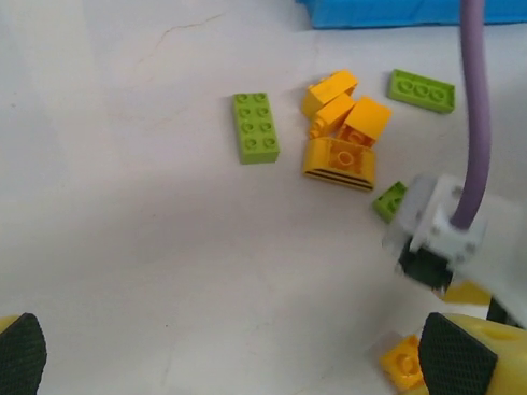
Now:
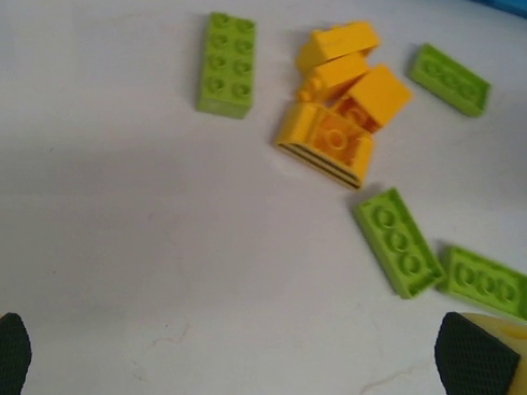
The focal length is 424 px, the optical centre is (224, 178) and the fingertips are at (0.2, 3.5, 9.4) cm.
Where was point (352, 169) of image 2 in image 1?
[363, 176]
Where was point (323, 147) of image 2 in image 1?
[337, 166]
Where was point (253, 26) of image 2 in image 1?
[265, 96]
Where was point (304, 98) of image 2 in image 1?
[315, 135]
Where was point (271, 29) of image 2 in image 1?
[278, 92]
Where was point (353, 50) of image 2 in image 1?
[340, 92]
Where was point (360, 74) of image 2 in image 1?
[350, 107]
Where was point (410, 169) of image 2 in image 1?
[408, 164]
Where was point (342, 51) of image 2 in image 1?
[332, 95]
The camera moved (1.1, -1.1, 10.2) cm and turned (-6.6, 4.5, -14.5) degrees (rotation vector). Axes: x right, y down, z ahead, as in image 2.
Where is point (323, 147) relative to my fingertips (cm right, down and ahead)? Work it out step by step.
Match in image 1: (337, 166)
Lens distortion: small
With the camera's turn undone = (337, 166) rotated by (6.6, -4.5, 14.5) degrees = (308, 142)
Parallax in x = 308 - 323 = -15 px
Pixels from centre = 308 - 224 = 84 px
Depth = (focal length * move right - pixels from centre * move ahead) / parallax = (424 * 1.1 - 84 * 10.2) / (-15) = (466.4 - 856.8) / (-15) = -390.4 / (-15) = 26.0 cm
Right of the camera = (x - centre x) * depth / focal length = (323 - 224) * 26.0 / 424 = 6.1 cm
Down from the camera = (y - centre y) * depth / focal length = (147 - 178) * 26.0 / 424 = -1.9 cm
From the fingertips = (right, down, depth) - fingertips = (6.1, -1.9, 26.0) - (0.2, 3.5, 9.4) = (5.9, -5.4, 16.6) cm
Between the fingers? no
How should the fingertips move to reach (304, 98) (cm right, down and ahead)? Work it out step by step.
Match in image 1: (315, 135)
Lens distortion: small
With the camera's turn undone = (315, 135) rotated by (6.6, -4.5, 14.5) degrees = (296, 107)
Parallax in y = 107 - 98 = 9 px, too small to triangulate
Depth by eye: about 27.7 cm
Right of the camera = (x - centre x) * depth / focal length = (304 - 224) * 27.7 / 424 = 5.2 cm
Down from the camera = (y - centre y) * depth / focal length = (98 - 178) * 27.7 / 424 = -5.2 cm
From the fingertips = (right, down, depth) - fingertips = (5.2, -5.2, 27.7) - (0.2, 3.5, 9.4) = (5.0, -8.7, 18.3) cm
Between the fingers? no
